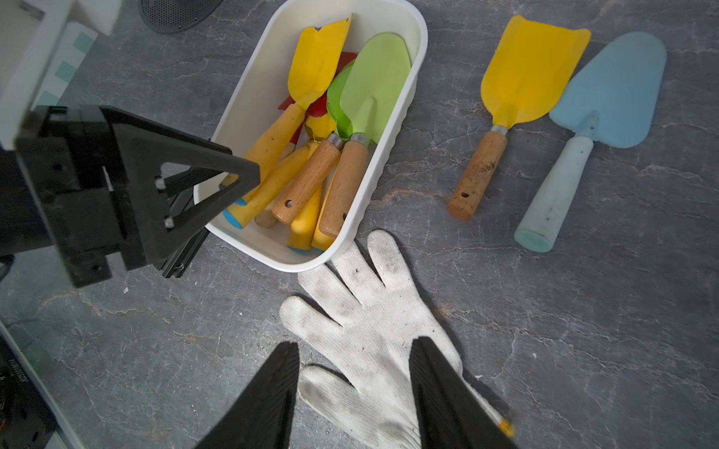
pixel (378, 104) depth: 24.0 cm
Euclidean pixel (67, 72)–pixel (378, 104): 62.1 cm
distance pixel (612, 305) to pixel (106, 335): 53.5 cm
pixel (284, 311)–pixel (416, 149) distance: 20.7 cm
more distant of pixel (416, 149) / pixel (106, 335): pixel (106, 335)
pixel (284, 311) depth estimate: 25.7 cm
